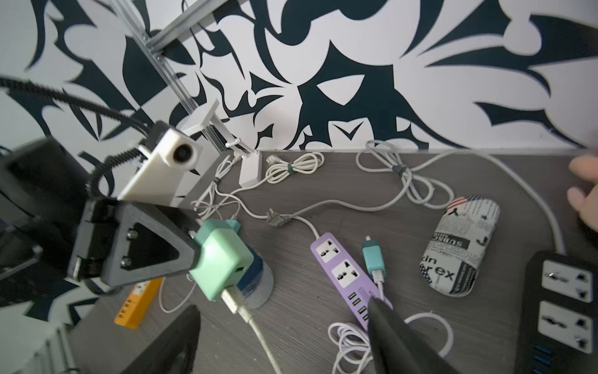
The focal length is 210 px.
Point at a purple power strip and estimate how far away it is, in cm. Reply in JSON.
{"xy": [352, 281], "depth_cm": 32.6}
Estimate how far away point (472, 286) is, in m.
0.287
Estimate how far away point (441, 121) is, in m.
0.447
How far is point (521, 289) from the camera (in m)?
0.265
